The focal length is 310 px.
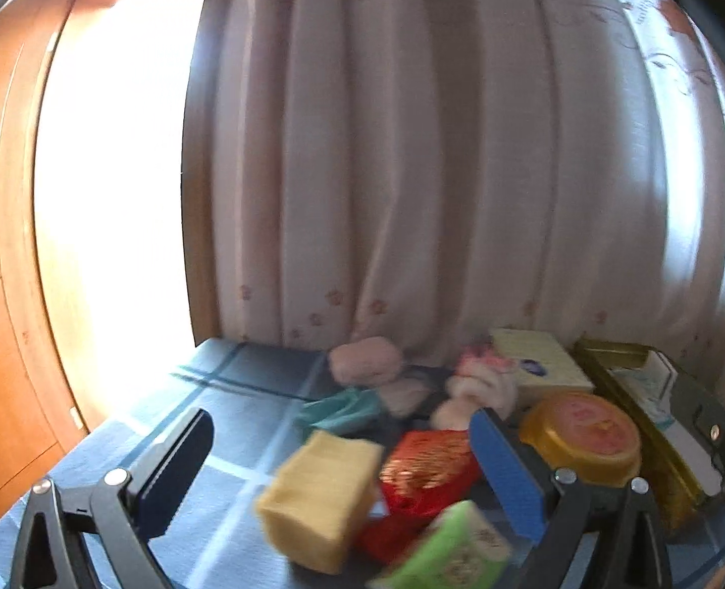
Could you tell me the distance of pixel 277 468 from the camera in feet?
0.637

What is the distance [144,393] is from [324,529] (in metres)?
0.260

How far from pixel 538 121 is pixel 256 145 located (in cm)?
29.7

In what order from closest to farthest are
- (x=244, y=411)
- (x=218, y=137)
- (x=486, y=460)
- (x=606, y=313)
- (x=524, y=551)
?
(x=486, y=460) → (x=524, y=551) → (x=244, y=411) → (x=606, y=313) → (x=218, y=137)

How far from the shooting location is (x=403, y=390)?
27.2 centimetres

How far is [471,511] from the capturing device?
126 mm

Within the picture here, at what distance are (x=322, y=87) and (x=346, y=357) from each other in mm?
275

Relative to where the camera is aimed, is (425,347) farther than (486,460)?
Yes

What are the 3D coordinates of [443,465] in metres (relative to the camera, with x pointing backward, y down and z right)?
(-0.165, 0.104, 0.052)

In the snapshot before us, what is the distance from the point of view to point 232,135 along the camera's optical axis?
34.5 centimetres

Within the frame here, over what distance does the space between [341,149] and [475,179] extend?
0.140 m

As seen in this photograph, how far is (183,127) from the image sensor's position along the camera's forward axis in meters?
0.353

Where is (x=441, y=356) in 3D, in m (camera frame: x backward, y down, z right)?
(-0.366, 0.075, 0.098)

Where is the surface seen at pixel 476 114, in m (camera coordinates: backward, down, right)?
(-0.266, -0.187, 0.120)

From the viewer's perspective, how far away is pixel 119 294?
22.24 inches

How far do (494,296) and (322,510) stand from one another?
0.971 ft

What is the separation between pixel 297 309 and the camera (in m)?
0.353

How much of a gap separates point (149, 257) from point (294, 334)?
33.8 centimetres

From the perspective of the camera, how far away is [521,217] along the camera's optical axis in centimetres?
29.6

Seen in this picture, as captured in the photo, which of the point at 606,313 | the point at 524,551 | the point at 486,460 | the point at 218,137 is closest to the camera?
the point at 486,460

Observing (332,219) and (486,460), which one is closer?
(486,460)

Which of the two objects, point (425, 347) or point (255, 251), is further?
point (425, 347)

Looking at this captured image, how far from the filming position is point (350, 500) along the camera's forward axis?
113 millimetres
